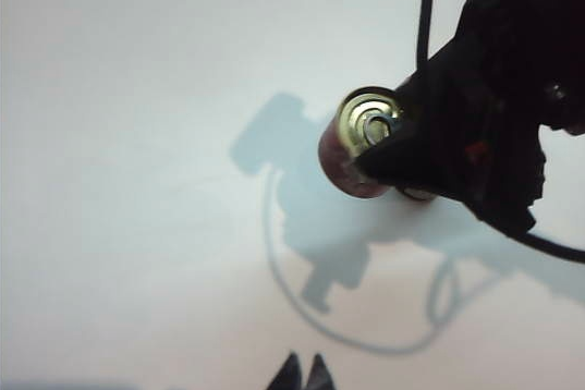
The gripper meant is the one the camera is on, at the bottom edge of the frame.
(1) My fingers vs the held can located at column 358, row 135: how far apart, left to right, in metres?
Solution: 0.011 m to the right
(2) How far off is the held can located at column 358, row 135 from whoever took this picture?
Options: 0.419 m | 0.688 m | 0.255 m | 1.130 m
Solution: 0.255 m
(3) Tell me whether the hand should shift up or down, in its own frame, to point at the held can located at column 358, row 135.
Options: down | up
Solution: down
